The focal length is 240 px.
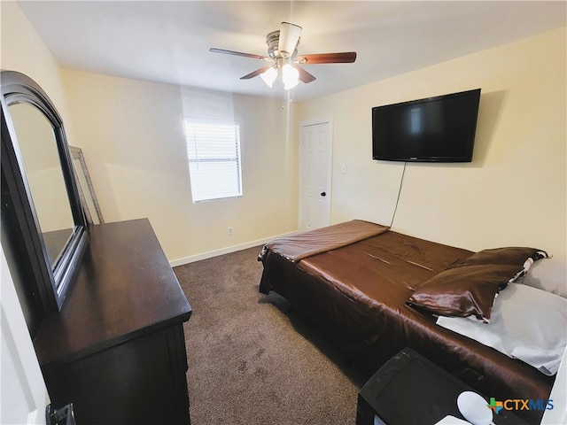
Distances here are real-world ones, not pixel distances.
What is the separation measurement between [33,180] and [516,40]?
3.21m

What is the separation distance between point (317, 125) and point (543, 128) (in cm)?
251

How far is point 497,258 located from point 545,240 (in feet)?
2.26

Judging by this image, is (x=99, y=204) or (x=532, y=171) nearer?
(x=532, y=171)

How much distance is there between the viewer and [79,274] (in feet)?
3.78

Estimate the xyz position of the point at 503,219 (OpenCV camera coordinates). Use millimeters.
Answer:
(1957, 59, 2098)

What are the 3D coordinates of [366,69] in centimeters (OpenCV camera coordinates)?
(86, -148, 245)

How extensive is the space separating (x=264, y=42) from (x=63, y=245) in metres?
1.89

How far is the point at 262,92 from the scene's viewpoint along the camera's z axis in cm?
329

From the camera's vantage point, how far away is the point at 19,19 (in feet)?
4.58

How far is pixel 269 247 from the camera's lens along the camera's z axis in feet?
7.83

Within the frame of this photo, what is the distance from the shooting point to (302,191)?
4250 mm

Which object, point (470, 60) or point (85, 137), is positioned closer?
point (470, 60)

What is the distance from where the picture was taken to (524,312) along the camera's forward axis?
1.13m

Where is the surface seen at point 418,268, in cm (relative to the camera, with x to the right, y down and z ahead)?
(111, 46, 195)

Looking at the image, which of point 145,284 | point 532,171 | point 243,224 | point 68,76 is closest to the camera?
point 145,284

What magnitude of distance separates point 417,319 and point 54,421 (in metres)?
1.56

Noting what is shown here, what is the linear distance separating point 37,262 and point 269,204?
3340 mm

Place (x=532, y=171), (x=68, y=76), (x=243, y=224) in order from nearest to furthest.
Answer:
(x=532, y=171) < (x=68, y=76) < (x=243, y=224)

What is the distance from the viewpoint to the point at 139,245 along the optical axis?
5.13ft

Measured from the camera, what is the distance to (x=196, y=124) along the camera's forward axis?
10.3 ft

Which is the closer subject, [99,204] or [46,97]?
[46,97]

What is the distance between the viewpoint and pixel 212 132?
330 cm
